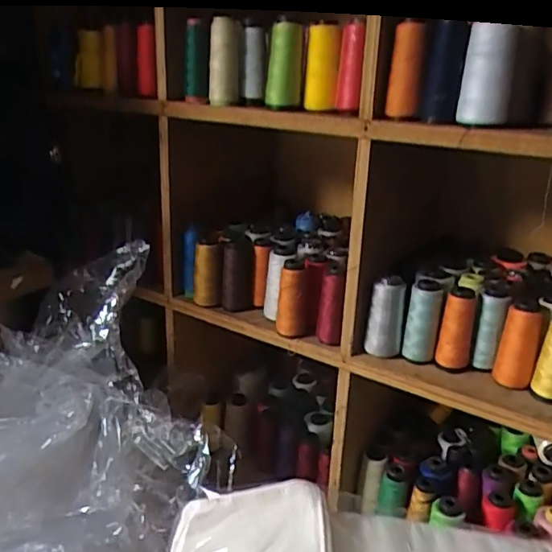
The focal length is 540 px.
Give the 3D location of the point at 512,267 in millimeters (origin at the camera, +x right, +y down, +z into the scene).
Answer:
(348, -12, 802)

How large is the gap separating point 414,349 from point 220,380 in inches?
13.84

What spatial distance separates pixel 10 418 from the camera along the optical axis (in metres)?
0.75

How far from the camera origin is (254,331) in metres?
0.84

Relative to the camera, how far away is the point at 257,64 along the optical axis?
76.6cm

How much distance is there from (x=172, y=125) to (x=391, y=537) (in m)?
0.67

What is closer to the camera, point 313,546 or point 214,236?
point 313,546

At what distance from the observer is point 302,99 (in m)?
0.71

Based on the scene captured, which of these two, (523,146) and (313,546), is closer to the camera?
(313,546)

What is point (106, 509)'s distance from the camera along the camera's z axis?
68.7cm

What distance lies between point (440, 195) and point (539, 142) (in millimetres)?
221

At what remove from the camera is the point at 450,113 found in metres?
0.60

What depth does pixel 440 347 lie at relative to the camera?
2.392ft

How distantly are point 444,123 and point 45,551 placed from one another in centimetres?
67.1

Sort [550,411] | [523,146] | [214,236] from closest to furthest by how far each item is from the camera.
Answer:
[523,146], [550,411], [214,236]

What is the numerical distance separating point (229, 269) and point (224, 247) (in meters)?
0.04

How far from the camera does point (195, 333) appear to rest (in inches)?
36.09

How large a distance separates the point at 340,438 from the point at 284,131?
0.46m

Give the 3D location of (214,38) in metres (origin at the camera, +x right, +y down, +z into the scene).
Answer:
(-0.079, -0.306, 0.701)

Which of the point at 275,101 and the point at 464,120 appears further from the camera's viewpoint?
the point at 275,101

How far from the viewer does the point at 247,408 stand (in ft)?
3.28

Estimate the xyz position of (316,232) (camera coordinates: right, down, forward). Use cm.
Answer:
(7.0, -7.5, 93.1)

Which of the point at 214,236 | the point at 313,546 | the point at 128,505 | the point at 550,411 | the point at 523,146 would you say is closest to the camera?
the point at 313,546
